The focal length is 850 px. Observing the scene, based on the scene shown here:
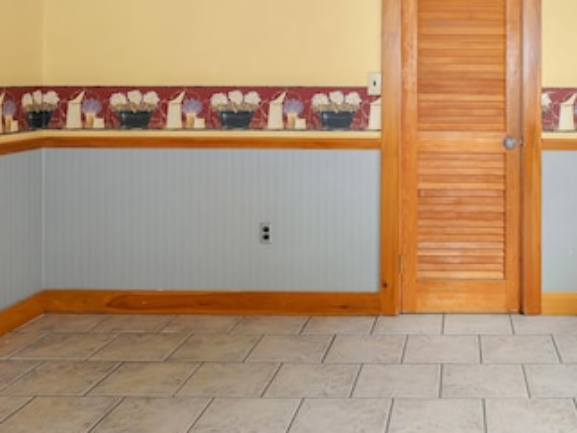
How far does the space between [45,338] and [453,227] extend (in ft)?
7.06

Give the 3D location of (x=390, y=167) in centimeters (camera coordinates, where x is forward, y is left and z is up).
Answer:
(452, -55, 26)

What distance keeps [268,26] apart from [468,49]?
108 cm

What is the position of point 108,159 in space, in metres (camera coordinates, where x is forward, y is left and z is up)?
(4.78, 0.97, 0.32)

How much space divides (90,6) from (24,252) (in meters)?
1.36

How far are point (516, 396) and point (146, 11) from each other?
2.82m

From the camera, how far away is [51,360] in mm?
4036

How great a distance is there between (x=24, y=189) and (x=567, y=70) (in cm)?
294

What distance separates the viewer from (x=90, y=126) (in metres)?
4.80

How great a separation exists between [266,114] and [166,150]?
583 millimetres

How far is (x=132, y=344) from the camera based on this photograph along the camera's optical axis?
424cm

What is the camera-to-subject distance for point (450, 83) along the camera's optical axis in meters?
4.46

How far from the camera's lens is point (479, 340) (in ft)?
13.4

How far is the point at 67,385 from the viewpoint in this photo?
369 centimetres

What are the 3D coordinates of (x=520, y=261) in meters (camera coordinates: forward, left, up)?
(4.51, -1.26, -0.25)

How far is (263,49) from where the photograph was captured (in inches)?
181

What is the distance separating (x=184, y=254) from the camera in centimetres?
477

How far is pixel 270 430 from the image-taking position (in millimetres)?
3113
